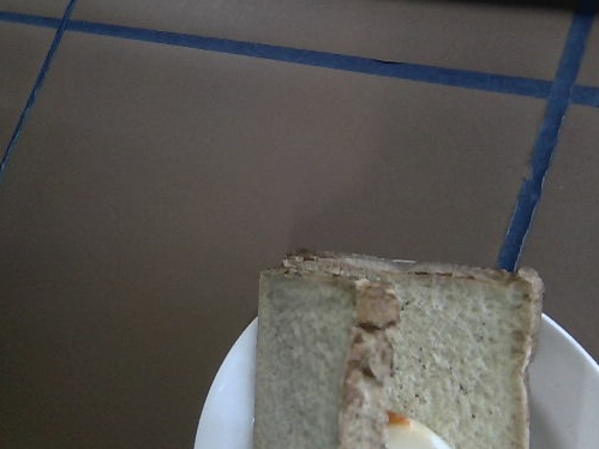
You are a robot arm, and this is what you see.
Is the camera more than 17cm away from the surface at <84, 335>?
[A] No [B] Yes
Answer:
B
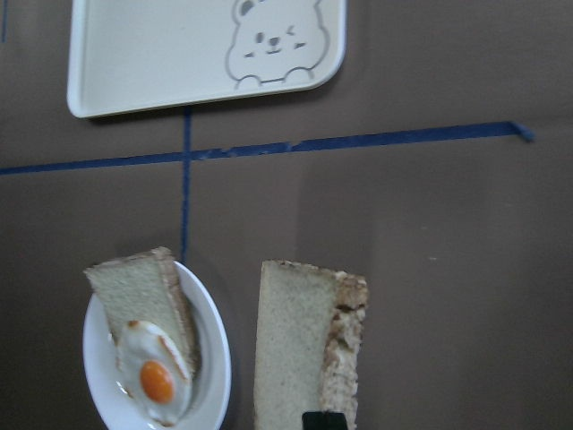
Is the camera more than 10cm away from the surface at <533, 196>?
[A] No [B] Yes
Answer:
B
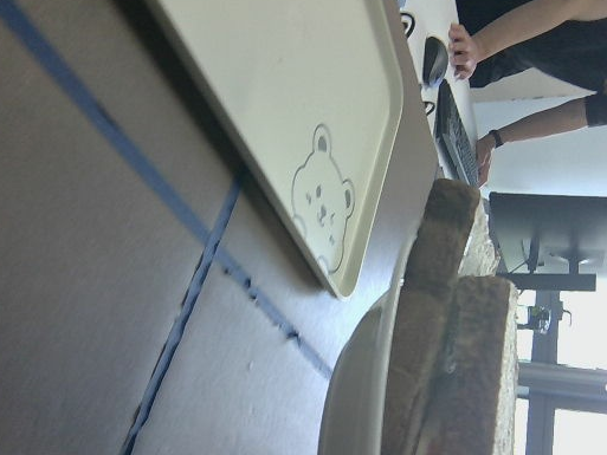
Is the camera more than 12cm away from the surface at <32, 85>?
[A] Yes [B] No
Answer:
A
